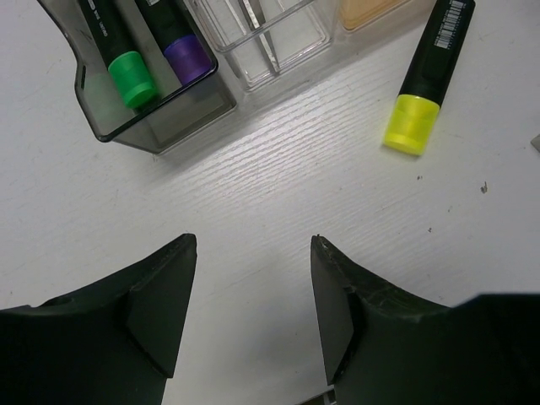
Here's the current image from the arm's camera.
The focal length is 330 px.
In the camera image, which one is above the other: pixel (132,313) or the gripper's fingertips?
The gripper's fingertips
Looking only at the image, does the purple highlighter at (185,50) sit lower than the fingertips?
No
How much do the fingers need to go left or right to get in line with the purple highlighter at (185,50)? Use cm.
Left: 4.9cm
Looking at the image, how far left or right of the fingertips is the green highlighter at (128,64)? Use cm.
Left: 9.1cm
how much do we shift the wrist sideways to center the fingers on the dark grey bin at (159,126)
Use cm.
Left: 6.1cm
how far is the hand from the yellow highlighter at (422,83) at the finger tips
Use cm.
15.1cm
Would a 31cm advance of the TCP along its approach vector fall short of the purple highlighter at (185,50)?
No
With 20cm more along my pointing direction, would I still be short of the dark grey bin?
No
